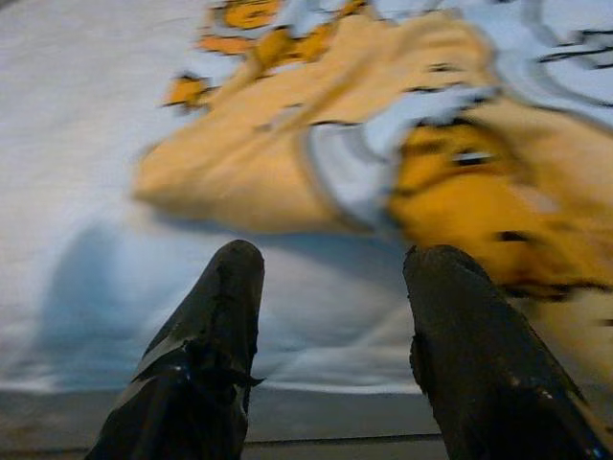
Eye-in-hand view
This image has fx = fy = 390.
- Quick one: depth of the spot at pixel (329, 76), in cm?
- approximately 40.7 centimetres
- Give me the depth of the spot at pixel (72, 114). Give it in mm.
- approximately 508 millimetres
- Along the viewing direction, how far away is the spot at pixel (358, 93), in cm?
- approximately 34.0 centimetres
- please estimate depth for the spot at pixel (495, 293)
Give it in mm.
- approximately 75 millimetres
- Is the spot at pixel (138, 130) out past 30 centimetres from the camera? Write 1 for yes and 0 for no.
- 1
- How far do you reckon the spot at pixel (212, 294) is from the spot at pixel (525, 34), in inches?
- approximately 17.4 inches
